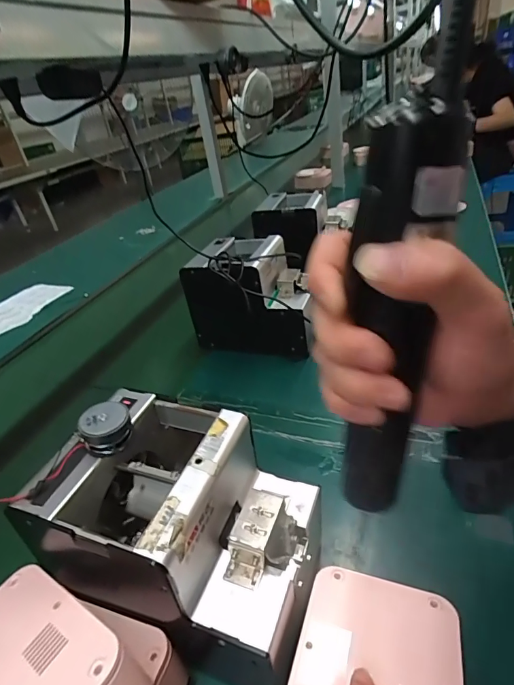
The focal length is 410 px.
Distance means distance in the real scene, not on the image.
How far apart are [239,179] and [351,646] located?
1.623 metres

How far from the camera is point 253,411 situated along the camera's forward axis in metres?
0.530

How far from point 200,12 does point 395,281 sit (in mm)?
585

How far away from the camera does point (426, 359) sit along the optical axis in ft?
0.660

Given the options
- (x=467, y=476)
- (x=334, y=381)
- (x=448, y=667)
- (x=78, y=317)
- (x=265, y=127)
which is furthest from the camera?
(x=265, y=127)

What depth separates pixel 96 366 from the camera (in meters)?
0.655

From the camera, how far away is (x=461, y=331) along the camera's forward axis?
0.166 m

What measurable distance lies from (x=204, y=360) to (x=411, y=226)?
56.7cm

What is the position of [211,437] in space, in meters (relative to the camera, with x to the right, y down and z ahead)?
(-0.033, 0.069, 0.300)

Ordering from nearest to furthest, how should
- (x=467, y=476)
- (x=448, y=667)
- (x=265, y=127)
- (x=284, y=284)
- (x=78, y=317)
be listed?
(x=467, y=476) < (x=448, y=667) < (x=284, y=284) < (x=78, y=317) < (x=265, y=127)

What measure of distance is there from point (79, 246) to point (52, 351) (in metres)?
0.448

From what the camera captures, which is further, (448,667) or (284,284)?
(284,284)

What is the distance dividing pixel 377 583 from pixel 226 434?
0.510ft

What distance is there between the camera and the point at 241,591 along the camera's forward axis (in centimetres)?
27.4

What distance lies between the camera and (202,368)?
70.1 cm

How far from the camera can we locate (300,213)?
2.514ft

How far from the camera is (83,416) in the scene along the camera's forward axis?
0.971 ft

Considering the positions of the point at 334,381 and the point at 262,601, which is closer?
the point at 334,381

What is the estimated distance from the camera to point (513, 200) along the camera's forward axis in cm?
235.4

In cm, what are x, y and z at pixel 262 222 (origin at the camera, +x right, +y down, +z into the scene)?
(1.1, -23.2, 80.2)

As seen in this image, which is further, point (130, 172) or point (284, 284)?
point (130, 172)

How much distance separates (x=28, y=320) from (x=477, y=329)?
0.930 m

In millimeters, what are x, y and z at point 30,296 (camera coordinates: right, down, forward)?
(-544, -110, 997)
